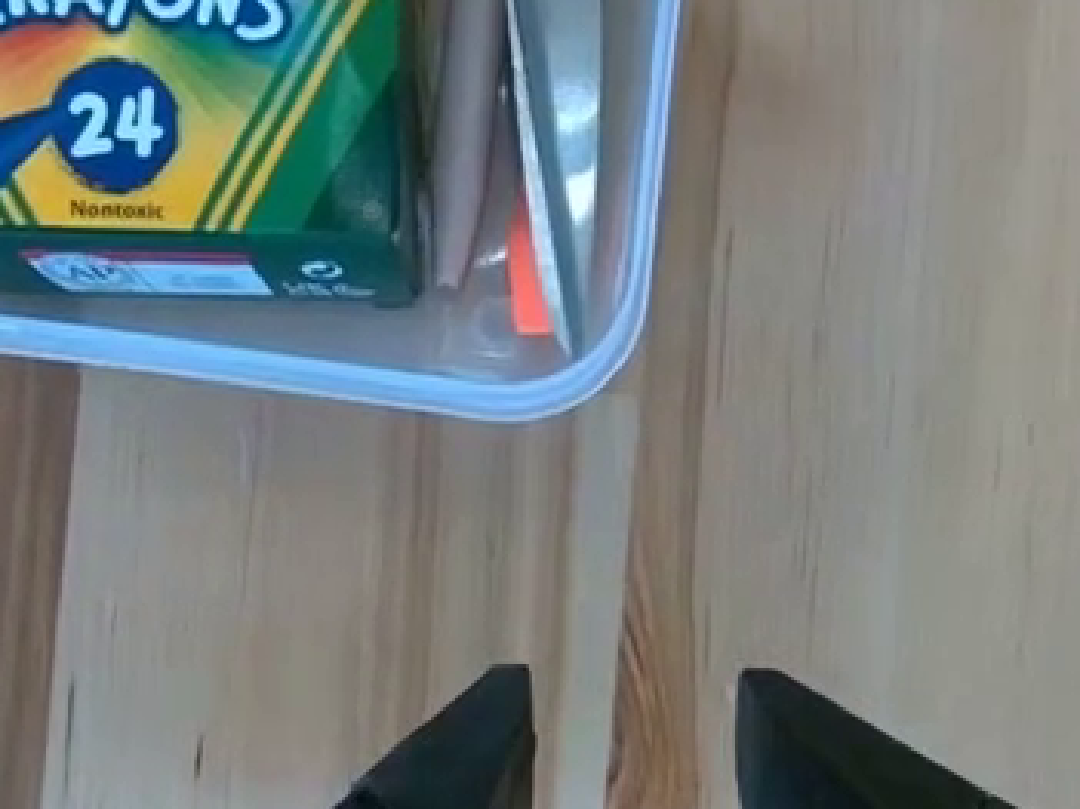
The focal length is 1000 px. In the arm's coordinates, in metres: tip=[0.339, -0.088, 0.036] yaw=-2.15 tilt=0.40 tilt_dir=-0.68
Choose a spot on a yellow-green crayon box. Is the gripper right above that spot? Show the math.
Yellow-green crayon box: pixel (118, 136)
Going straight down, the gripper lands at: (613, 678)
Offset right in the picture: about -0.064 m
Offset up in the picture: about 0.070 m
Picture right, in the arm's axes = (cos(yaw), sin(yaw)) = (cos(-2.15), sin(-2.15)) = (-0.547, -0.837)
Picture up, in the arm's axes = (-sin(yaw), cos(yaw)) = (0.837, -0.547)
Move = offset right * picture right + offset up * picture up = -0.064 * (-0.547, -0.837) + 0.070 * (0.837, -0.547) = (0.094, 0.015) m
Target = tip + move = (0.339, -0.088) + (0.094, 0.015) = (0.433, -0.073) m
Length of the move = sqrt(0.094^2 + 0.015^2) = 0.095 m
Lined up (within 0.02 m)? 0.095 >= 0.02, so no
